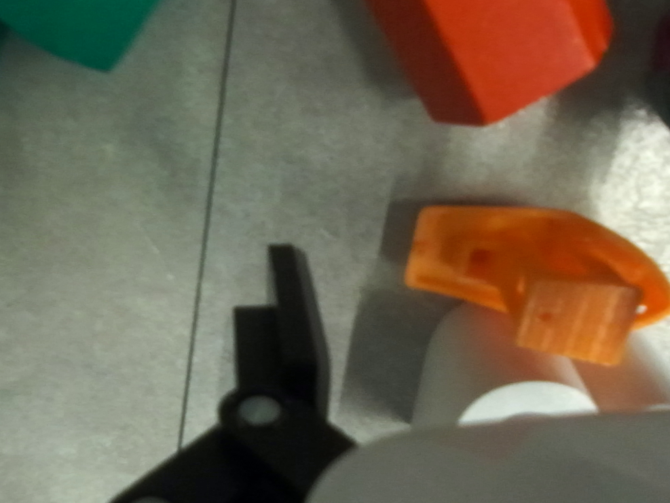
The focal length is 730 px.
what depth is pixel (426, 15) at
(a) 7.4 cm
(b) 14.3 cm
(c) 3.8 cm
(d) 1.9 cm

(b) 14.3 cm

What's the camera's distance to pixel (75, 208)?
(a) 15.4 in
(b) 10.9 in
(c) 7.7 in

(c) 7.7 in

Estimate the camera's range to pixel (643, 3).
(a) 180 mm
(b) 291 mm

(a) 180 mm

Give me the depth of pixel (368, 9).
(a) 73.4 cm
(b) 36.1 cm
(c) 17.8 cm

(c) 17.8 cm

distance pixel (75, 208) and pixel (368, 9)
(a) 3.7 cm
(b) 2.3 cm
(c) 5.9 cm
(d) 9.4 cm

(d) 9.4 cm

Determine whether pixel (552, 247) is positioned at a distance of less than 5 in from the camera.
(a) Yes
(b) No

(b) No

